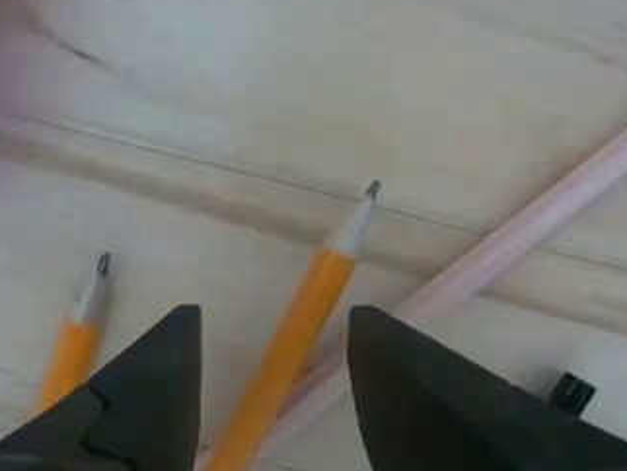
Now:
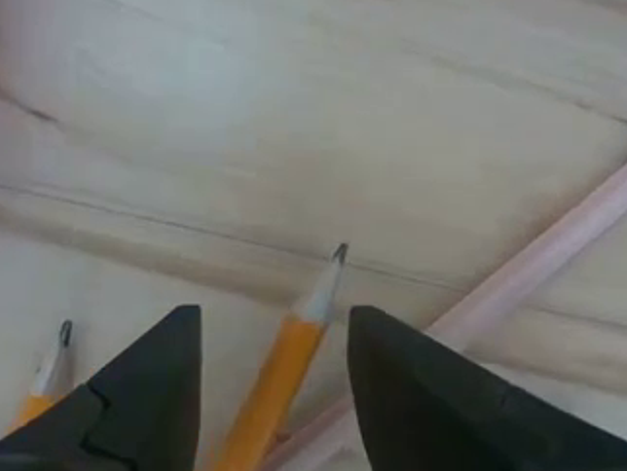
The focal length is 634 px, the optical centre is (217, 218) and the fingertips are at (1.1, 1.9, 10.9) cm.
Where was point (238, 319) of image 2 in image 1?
[270, 254]
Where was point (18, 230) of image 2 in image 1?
[56, 166]
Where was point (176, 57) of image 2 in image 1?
[215, 1]
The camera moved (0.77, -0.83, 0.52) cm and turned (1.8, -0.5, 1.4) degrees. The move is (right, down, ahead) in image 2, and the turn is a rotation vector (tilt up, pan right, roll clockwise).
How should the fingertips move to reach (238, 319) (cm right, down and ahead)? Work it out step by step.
Same point in image 1: (270, 254)
Lens distortion: small
Corrected for the turn = (270, 254) rotated by (-1.8, 0.5, -1.4) degrees = (277, 273)
Shift in y = 273 - 319 = -46 px
Pixels from centre = 273 - 218 = 55 px
Depth = (focal length * move down - pixels from centre * move ahead) / shift = (634 * (-0.83) - 55 * 0.52) / (-46) = (-526.22 - 28.6) / (-46) = -554.82 / (-46) = 12.1 cm
Right of the camera = (x - centre x) * depth / focal length = (238 - 217) * 12.1 / 634 = 0.4 cm
Down from the camera = (y - centre y) * depth / focal length = (319 - 218) * 12.1 / 634 = 1.9 cm
Offset = (right, down, depth) - fingertips = (0.4, 1.9, 12.1) - (1.1, 1.9, 10.9) = (-0.7, 0.0, 1.2) cm
Would the fingertips close on that exact spot? maybe
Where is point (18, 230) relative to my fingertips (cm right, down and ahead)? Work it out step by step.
Same point in image 1: (56, 166)
Lens distortion: small
Corrected for the turn = (56, 166) rotated by (-1.8, 0.5, -1.4) degrees = (61, 190)
Shift in x = 61 - 18 = 43 px
Pixels from centre = 61 - 217 = -156 px
Depth = (focal length * move right - pixels from centre * move ahead) / shift = (634 * 0.77 - (-156) * 0.52) / 43 = (488.18 - (-81.12)) / 43 = 569.3 / 43 = 13.2 cm
Right of the camera = (x - centre x) * depth / focal length = (18 - 217) * 13.2 / 634 = -4.1 cm
Down from the camera = (y - centre y) * depth / focal length = (230 - 218) * 13.2 / 634 = 0.2 cm
Offset = (right, down, depth) - fingertips = (-4.1, 0.2, 13.2) - (1.1, 1.9, 10.9) = (-5.2, -1.7, 2.3) cm
Would the fingertips close on that exact spot? no
